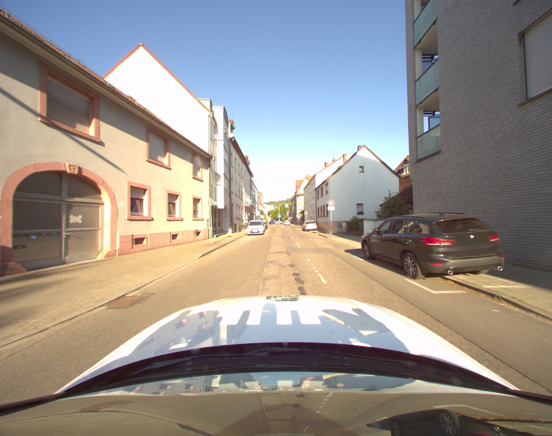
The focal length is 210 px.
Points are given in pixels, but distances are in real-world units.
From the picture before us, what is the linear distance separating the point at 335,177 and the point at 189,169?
19.1 metres

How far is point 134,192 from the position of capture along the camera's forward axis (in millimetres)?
10005

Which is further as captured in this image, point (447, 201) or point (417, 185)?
point (417, 185)

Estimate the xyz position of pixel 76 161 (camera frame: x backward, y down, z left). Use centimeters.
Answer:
(-738, -196, 726)

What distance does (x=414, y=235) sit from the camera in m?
5.20

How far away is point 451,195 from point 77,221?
14.3 m

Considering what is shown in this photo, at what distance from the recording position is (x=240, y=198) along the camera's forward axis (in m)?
31.8

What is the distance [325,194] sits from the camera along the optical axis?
98.8 ft

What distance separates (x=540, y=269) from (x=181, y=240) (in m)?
15.1

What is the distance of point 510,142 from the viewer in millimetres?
6052

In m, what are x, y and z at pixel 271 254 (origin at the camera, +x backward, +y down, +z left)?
(-8.74, 1.59, 0.37)

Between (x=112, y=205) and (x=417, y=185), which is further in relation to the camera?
(x=417, y=185)

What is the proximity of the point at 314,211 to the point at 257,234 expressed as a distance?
20.7 m

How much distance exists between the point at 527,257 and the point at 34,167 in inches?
570

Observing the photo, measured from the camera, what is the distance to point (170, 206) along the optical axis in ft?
43.0

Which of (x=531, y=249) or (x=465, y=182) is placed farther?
(x=465, y=182)

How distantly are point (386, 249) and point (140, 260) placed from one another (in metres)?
8.54

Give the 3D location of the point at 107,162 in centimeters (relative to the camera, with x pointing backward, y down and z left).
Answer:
(-848, -221, 709)

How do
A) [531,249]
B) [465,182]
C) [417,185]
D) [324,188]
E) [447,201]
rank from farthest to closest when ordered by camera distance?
1. [324,188]
2. [417,185]
3. [447,201]
4. [465,182]
5. [531,249]

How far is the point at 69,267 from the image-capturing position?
6410mm

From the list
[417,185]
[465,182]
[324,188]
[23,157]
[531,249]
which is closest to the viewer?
[531,249]

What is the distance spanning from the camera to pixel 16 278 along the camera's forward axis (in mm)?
5110

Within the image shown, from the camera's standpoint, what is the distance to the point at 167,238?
11864 mm
